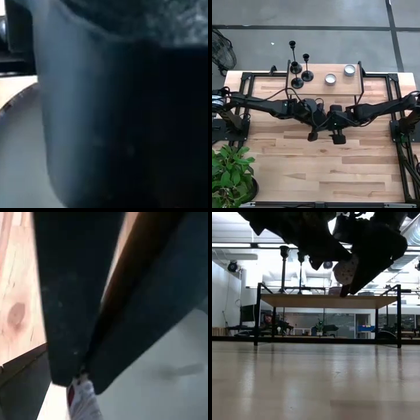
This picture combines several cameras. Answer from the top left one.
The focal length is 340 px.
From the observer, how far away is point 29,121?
107mm

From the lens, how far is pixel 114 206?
0.064 m

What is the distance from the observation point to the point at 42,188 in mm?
105

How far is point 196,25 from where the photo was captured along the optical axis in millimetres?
43

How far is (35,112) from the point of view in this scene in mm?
107

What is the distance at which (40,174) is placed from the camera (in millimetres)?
106
